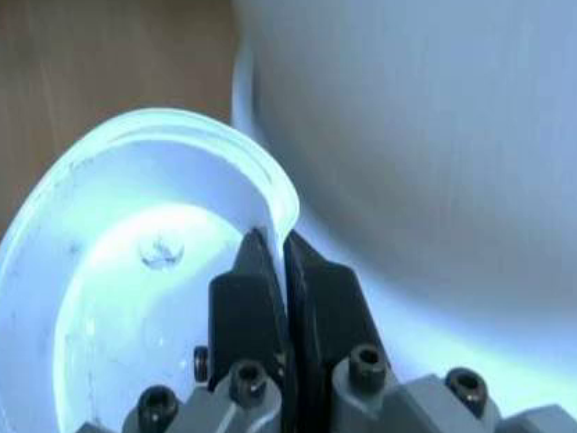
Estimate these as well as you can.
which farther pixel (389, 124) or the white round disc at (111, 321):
Pixel (389, 124)
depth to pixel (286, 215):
14.0 centimeters
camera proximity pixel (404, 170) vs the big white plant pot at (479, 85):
The big white plant pot at (479, 85)
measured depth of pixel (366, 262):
24.8 centimeters
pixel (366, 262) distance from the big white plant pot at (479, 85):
9.7 centimeters
